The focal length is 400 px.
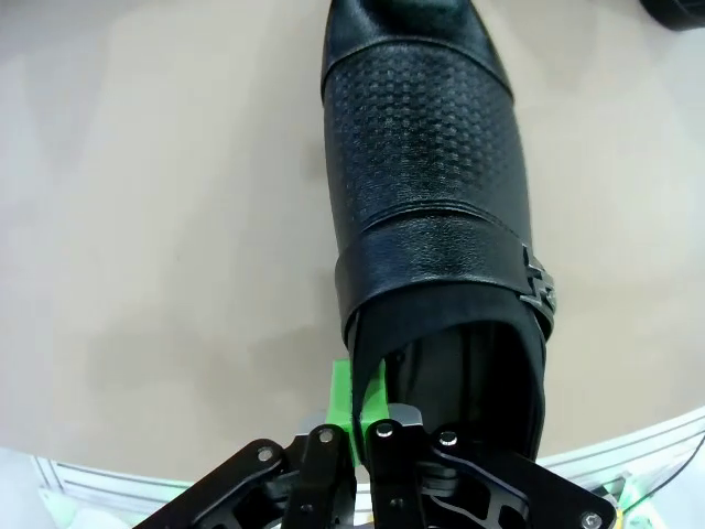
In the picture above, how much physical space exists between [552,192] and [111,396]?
0.292m

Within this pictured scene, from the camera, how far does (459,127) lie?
13.0 centimetres

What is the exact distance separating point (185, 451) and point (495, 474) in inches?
8.33

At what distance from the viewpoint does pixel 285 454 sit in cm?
10.2

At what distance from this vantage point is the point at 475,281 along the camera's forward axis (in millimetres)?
112

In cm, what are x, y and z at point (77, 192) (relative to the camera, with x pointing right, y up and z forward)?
(-16.1, 4.6, 19.0)

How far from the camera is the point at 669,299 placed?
211 mm

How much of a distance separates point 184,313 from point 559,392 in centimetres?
22.9

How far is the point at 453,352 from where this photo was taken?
0.137 metres

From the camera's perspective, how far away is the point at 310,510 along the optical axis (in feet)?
0.263

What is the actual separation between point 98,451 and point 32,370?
0.075m

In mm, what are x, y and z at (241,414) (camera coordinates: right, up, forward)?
(-66, -85, 219)

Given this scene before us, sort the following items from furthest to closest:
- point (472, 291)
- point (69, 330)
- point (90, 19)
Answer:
1. point (69, 330)
2. point (90, 19)
3. point (472, 291)

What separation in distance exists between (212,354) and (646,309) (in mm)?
271

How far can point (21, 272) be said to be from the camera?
0.650ft

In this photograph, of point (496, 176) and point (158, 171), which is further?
point (158, 171)

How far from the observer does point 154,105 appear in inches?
7.17

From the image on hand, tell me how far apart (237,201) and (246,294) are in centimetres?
4.9

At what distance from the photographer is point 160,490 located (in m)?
0.393

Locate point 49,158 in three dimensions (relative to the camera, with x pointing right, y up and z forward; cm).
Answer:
(-18.5, 6.8, 18.4)

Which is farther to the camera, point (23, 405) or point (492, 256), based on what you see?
point (23, 405)

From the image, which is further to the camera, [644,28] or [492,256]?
[644,28]

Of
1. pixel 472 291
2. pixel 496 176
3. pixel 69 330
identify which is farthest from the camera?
pixel 69 330
